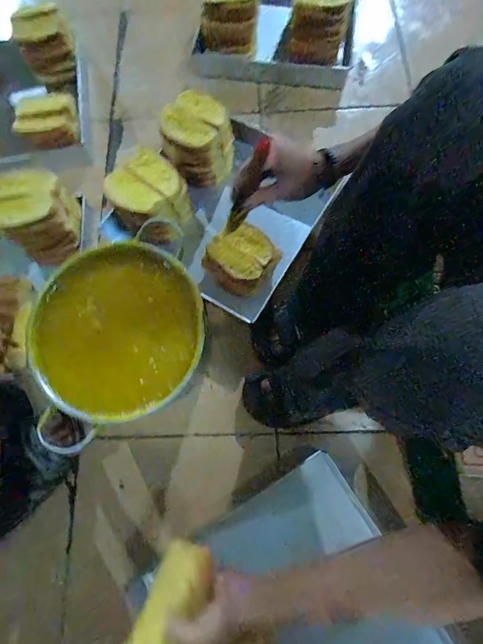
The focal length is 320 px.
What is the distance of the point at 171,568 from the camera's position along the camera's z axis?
392mm

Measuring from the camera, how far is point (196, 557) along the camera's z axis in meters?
0.40

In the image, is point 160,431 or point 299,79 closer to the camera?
point 160,431

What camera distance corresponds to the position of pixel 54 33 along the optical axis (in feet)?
2.48

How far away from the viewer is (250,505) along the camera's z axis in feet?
1.79

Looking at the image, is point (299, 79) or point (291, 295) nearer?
point (291, 295)

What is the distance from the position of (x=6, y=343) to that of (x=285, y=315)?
52.5 centimetres

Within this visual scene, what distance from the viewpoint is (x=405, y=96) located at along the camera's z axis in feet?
3.13

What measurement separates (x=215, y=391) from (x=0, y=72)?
0.94 metres

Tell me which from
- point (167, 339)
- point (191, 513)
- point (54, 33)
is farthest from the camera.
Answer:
point (54, 33)

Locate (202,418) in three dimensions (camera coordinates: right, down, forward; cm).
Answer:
(-8.0, 19.9, 65.5)

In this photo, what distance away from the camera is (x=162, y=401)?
0.50 metres

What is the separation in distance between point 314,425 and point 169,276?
1.329 ft

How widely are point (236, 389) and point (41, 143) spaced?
2.458ft

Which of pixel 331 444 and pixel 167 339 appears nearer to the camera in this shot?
pixel 167 339

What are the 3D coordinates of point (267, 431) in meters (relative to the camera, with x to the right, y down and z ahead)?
(0.052, 0.220, 0.643)

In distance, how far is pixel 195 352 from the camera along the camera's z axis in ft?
1.68

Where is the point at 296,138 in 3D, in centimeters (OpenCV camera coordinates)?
(15.0, -50.0, 86.9)

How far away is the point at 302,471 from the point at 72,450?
1.232ft

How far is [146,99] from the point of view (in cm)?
84.7

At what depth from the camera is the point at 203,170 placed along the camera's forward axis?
2.317ft

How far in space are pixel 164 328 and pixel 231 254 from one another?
0.23 meters

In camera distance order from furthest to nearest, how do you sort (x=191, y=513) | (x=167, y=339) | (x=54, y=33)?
1. (x=54, y=33)
2. (x=191, y=513)
3. (x=167, y=339)
